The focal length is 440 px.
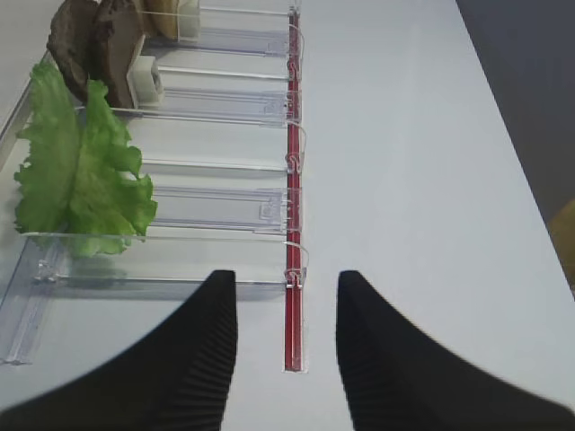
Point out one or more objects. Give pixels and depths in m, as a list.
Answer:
- table [431, 180]: 0.374 m

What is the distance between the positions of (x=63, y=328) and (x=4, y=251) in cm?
7.4

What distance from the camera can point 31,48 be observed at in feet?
1.396

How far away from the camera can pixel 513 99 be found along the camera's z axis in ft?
2.469

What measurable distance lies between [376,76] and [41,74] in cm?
30.2

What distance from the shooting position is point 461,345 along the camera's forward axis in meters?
0.293

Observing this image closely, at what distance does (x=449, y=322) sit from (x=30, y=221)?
27.5 centimetres

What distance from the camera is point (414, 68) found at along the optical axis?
460 mm

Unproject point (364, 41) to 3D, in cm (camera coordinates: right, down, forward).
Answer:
(8.1, -17.4, 47.9)

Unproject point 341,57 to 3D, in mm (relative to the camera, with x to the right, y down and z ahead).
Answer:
(54, -152, 460)

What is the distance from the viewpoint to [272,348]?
281 millimetres

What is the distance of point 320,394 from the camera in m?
0.267

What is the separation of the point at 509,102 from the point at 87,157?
712 mm

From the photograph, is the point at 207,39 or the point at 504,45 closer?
the point at 207,39

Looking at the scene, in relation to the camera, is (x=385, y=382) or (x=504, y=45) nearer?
(x=385, y=382)

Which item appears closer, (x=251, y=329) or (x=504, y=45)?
(x=251, y=329)

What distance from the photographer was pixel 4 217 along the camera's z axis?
0.317 metres

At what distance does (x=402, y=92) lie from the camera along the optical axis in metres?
0.436
